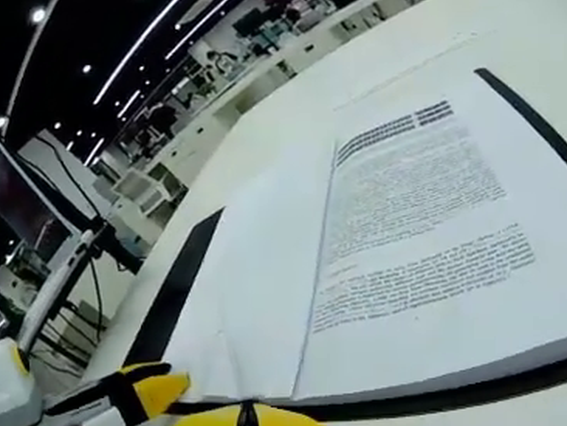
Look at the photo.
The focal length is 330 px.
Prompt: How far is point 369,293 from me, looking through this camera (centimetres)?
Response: About 17.7 cm from the camera.

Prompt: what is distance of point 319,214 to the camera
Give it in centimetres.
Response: Its depth is about 27.8 cm.

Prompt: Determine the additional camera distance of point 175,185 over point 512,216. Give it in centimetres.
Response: Something like 308.1 cm.

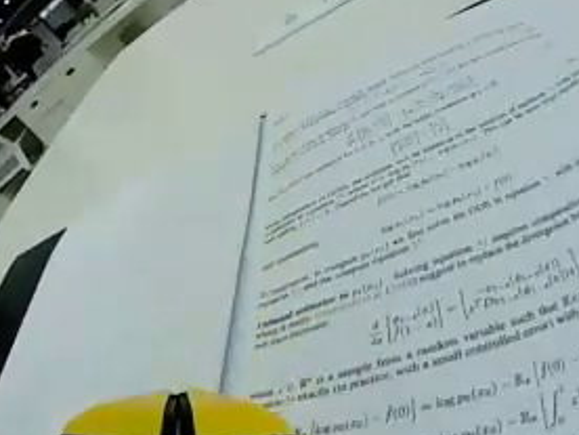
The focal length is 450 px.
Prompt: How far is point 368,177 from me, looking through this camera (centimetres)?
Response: About 15.9 cm from the camera.

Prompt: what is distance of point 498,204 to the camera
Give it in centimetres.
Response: Its depth is about 11.9 cm.

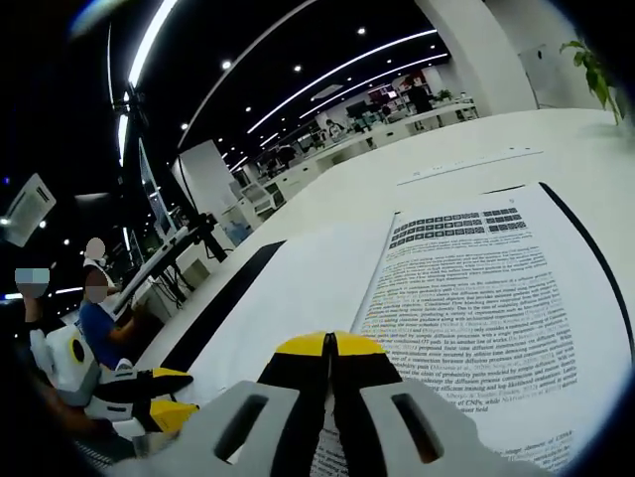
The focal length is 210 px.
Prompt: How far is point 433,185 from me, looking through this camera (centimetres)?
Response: About 27.2 cm from the camera.

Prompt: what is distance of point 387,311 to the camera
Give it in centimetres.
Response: Its depth is about 12.8 cm.

